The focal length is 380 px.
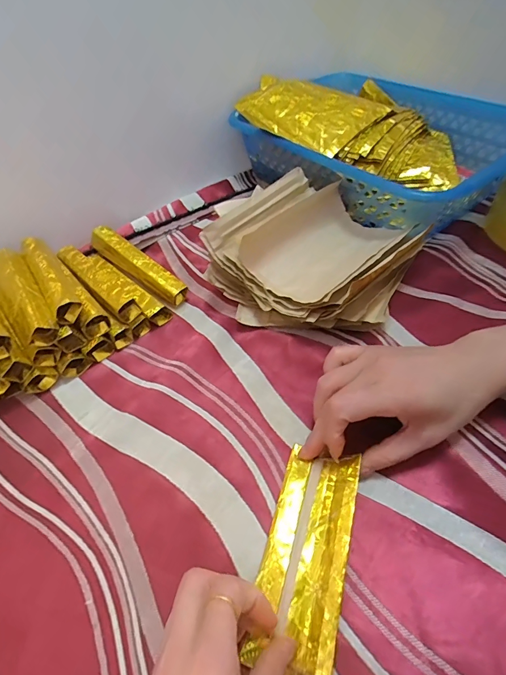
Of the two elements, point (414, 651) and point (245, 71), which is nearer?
point (414, 651)

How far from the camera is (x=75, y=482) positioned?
282 mm

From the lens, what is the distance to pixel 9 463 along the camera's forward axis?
29.9 centimetres

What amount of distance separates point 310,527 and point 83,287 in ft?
0.964

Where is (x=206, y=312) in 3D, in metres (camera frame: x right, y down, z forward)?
(-0.048, -0.026, 0.390)

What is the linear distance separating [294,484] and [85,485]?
0.155 m

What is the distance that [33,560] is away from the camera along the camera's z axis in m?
0.250

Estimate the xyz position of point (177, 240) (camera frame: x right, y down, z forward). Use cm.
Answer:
(-9.2, -11.8, 46.1)

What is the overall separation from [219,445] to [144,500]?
0.065 m

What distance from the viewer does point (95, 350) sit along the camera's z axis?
14.14 inches

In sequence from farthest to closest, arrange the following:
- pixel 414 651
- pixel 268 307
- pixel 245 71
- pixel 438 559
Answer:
pixel 245 71
pixel 268 307
pixel 438 559
pixel 414 651

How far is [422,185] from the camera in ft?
1.468

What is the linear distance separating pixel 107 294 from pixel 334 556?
288 millimetres

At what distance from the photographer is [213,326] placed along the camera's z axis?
1.226 feet

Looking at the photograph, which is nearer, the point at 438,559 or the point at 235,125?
the point at 438,559

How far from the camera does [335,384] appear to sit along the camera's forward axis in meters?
0.270

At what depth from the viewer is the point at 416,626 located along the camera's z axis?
0.218 meters

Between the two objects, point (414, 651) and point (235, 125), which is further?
point (235, 125)

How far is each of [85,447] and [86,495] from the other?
0.122ft

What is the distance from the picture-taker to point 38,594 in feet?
0.777

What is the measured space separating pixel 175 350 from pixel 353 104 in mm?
366

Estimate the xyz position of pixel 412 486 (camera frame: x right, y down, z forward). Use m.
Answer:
(0.110, 0.103, 0.260)

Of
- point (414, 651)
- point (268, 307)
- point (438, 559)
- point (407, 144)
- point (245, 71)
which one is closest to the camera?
point (414, 651)
